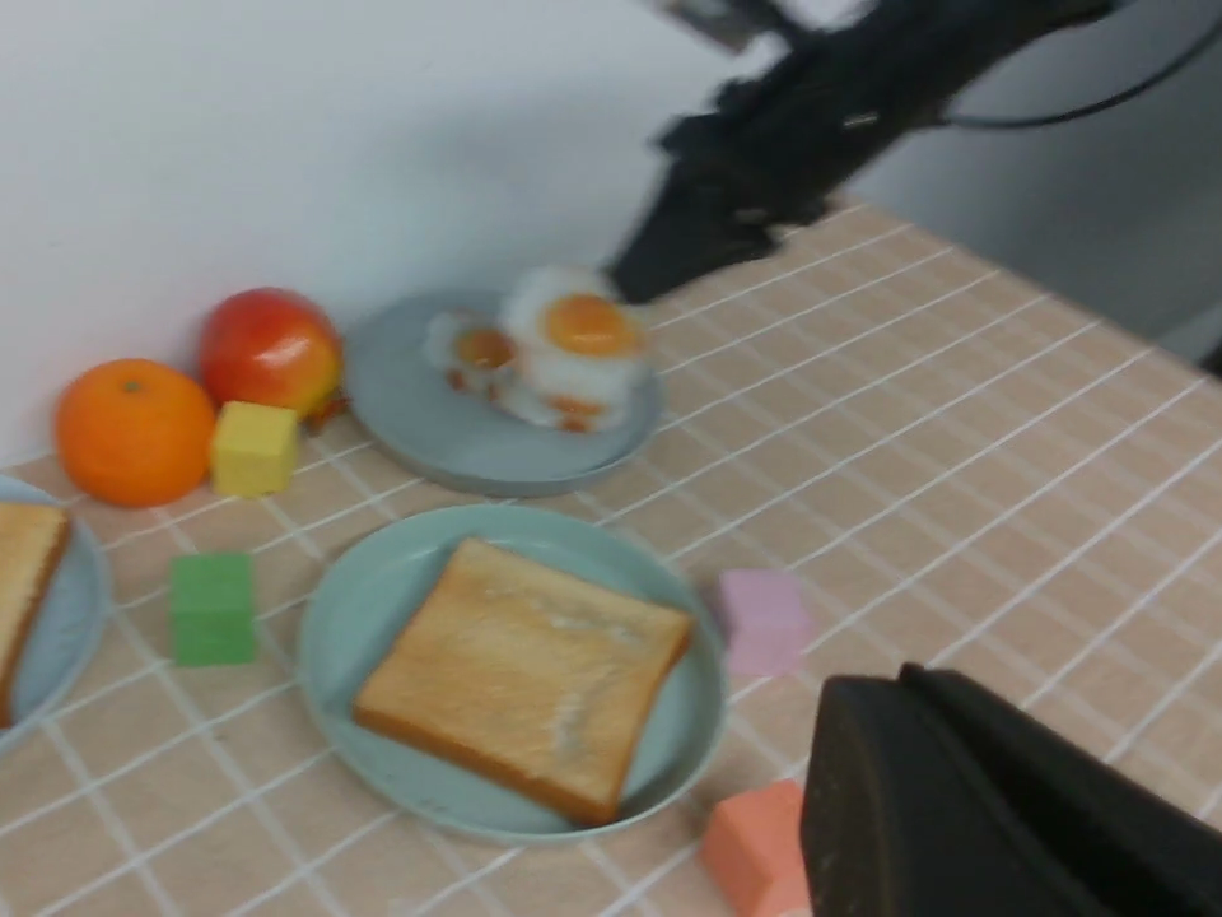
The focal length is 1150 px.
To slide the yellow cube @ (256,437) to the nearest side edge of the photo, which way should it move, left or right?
left

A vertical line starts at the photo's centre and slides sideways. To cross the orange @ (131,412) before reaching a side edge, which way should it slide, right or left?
left

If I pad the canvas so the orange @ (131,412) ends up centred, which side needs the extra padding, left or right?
left

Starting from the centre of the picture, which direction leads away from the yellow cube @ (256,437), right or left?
right

